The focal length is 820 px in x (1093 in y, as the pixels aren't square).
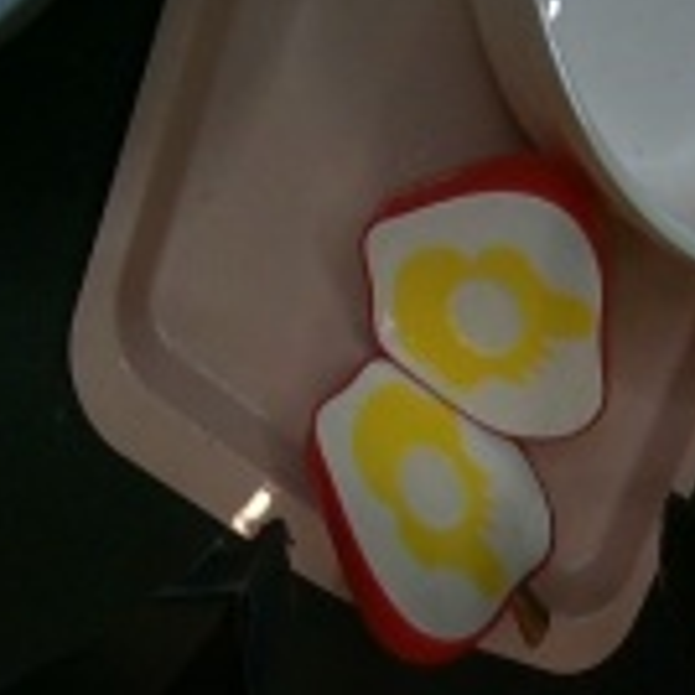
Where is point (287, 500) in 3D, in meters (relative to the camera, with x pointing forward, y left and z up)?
(0.196, 0.014, -0.028)

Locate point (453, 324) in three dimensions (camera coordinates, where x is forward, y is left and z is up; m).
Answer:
(0.182, -0.024, 0.004)

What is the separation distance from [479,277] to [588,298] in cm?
2.4

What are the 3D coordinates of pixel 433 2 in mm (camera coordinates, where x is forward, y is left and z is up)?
(191, -20, 59)

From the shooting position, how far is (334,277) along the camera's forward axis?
198 mm

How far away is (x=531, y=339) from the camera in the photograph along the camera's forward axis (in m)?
0.179

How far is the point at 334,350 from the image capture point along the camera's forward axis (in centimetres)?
19.9

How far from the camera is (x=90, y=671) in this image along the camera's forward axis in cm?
9.6

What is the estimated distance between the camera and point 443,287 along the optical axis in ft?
0.595

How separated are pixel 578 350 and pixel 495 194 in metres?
0.032

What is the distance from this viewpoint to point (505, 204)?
0.175 m

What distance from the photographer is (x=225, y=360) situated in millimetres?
198

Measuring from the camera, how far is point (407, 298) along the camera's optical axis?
18.3 cm

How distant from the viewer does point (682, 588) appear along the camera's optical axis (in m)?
0.132
